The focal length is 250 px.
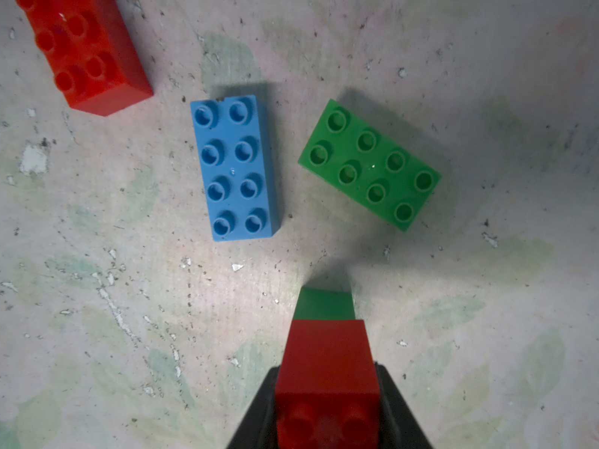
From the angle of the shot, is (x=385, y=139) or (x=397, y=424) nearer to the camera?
(x=397, y=424)

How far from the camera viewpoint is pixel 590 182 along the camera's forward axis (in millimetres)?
125

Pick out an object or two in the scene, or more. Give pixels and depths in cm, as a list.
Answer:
- green square brick [324, 305]: 13.9 cm
- red square lego brick [327, 358]: 8.3 cm

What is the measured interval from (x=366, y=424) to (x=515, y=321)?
0.136 m

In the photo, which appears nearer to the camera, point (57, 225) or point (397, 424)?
point (397, 424)

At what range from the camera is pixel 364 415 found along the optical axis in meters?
0.068

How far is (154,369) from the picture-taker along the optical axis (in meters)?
0.179

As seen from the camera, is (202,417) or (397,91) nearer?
(397,91)

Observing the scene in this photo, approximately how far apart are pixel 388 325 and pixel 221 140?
0.137 metres

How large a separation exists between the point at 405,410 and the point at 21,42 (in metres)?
0.242

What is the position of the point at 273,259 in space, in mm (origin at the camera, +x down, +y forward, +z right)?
(20, 156, -15)

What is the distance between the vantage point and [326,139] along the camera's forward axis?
0.404 ft

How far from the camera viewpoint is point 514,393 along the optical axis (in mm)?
149

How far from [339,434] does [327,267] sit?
88 millimetres

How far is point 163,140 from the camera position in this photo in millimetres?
153

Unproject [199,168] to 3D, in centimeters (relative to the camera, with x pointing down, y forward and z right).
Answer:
(-3.0, 15.3, -5.7)

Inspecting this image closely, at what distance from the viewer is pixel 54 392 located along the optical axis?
0.631ft

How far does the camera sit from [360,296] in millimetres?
152
